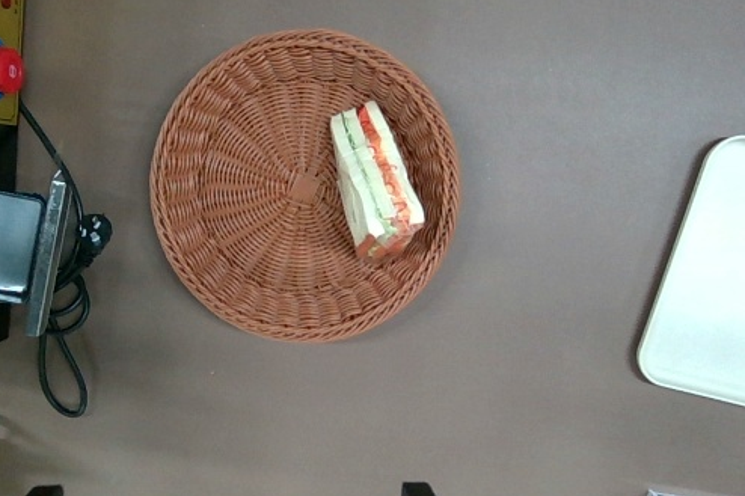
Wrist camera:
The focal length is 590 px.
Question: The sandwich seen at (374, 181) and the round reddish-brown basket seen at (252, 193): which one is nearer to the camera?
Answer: sandwich

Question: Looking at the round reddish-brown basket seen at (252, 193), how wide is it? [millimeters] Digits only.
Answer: 289

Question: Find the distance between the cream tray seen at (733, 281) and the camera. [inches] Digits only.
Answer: 23.4

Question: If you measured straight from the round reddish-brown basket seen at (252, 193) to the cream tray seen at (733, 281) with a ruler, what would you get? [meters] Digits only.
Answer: 0.498

